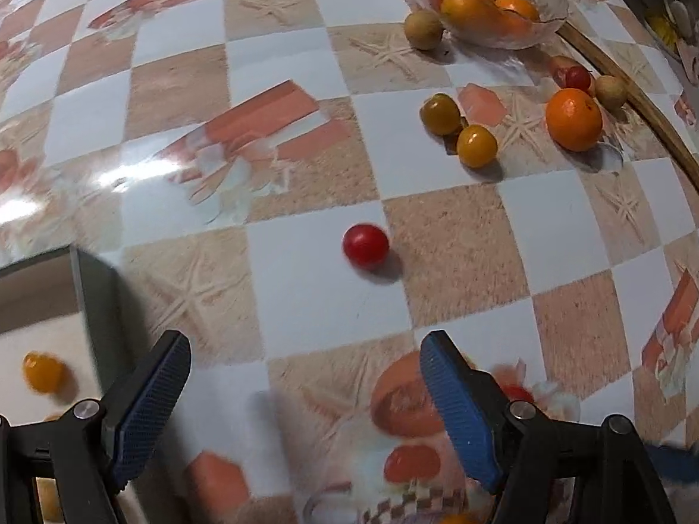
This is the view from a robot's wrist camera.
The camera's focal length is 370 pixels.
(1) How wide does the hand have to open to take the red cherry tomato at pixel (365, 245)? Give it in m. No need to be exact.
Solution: My estimate is 0.02 m.
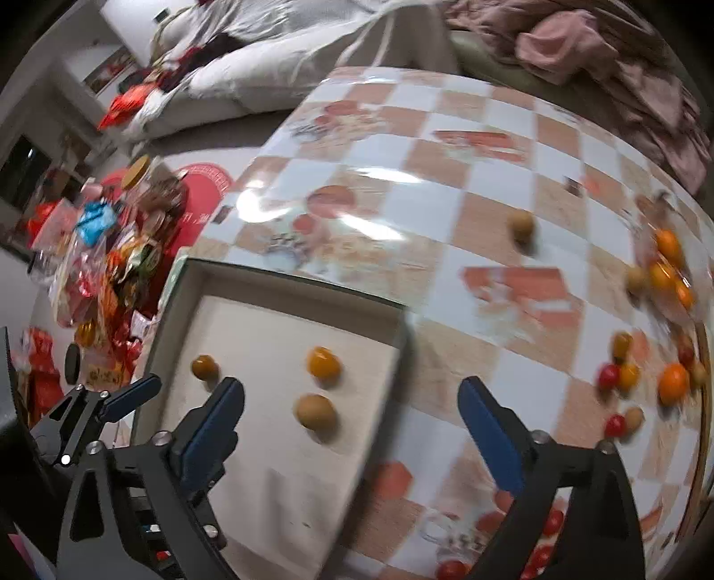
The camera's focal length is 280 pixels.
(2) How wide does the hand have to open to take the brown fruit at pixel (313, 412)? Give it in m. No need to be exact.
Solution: My estimate is 0.03 m.
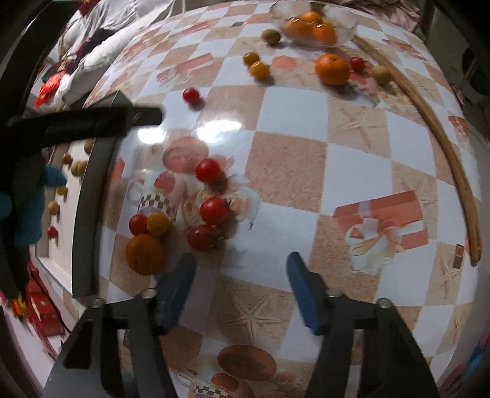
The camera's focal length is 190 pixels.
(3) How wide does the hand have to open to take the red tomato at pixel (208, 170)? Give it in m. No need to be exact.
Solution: My estimate is 0.02 m.
